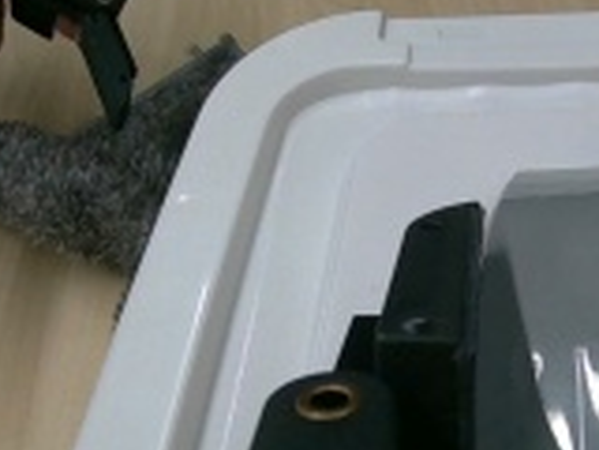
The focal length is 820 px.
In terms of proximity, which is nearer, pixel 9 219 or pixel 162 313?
pixel 162 313

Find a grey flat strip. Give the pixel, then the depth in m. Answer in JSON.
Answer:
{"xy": [582, 324], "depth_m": 0.080}

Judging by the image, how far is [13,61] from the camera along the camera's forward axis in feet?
1.641

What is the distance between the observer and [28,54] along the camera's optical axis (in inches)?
19.76

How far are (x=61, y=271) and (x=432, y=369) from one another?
0.325m

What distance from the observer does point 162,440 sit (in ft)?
0.367

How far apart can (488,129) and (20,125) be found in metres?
0.247

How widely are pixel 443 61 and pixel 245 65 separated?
0.148ft

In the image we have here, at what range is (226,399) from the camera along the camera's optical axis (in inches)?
5.16

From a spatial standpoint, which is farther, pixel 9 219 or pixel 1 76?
pixel 1 76

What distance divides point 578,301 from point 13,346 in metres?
0.307

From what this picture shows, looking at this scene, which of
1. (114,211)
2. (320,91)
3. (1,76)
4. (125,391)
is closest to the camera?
(125,391)

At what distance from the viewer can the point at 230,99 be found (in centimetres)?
18.6

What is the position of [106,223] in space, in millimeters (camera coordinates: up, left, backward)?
(1, 70, -334)

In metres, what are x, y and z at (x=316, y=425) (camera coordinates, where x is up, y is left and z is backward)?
(-0.016, -0.002, -0.067)

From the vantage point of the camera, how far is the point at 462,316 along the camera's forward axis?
74 millimetres

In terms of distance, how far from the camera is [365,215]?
0.165 metres

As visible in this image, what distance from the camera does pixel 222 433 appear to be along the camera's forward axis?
125 mm
